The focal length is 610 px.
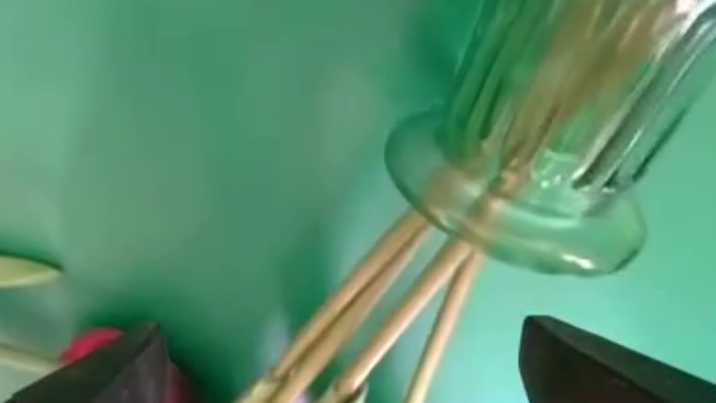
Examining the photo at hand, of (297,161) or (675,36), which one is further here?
(297,161)

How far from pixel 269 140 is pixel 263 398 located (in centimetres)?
6.5

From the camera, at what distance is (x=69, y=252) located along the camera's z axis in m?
0.153

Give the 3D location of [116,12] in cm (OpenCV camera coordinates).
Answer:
(-5.1, -4.0, 12.4)

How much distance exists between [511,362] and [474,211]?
9.1cm

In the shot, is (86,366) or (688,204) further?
(688,204)

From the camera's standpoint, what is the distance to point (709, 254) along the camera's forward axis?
0.169 m

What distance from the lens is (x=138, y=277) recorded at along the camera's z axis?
6.23 inches

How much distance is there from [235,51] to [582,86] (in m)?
0.069

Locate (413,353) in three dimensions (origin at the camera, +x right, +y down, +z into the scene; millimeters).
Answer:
(16, 45, 180)

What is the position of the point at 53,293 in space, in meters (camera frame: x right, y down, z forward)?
(-0.085, 0.026, 0.159)

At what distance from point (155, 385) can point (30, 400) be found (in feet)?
0.107

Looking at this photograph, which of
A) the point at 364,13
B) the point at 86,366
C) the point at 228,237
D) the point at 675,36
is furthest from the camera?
the point at 228,237

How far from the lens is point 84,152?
13.9 cm

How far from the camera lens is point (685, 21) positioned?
10.0cm

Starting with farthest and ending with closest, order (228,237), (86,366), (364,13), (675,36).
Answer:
(228,237) → (364,13) → (675,36) → (86,366)

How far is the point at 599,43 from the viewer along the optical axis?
0.336 feet

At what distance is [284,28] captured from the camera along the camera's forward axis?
130 millimetres

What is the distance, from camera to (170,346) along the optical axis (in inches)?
6.75

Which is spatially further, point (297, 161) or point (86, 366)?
point (297, 161)

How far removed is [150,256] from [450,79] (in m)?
0.087

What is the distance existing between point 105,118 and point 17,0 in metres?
0.030

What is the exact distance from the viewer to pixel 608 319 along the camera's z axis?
0.178 m
